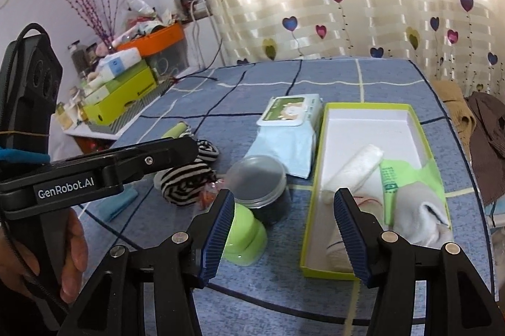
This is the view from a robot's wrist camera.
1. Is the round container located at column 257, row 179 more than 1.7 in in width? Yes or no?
Yes.
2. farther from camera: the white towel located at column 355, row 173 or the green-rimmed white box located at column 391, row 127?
The green-rimmed white box.
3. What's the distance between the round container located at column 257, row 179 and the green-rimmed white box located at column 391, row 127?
9.8 in.
